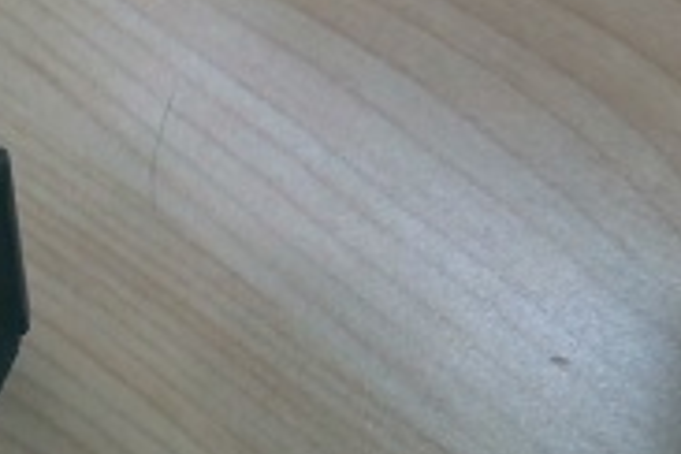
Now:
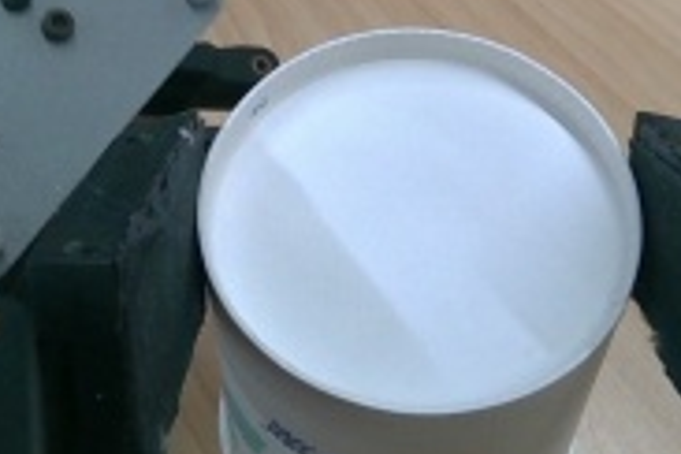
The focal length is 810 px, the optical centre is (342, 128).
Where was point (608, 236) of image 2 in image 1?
moved
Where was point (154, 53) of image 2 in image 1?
moved
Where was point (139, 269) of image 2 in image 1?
on the gripper
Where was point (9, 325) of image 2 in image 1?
on the gripper
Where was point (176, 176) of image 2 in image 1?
on the gripper
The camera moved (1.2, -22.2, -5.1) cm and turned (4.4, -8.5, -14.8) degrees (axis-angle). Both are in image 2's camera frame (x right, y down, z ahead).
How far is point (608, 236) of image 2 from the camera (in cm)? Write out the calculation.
Same point in image 1: it moved, so can't triangulate
Estimated depth ≈ 9.1 cm
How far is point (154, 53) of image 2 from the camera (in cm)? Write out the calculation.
Same point in image 1: it moved, so can't triangulate
Estimated depth ≈ 12.0 cm
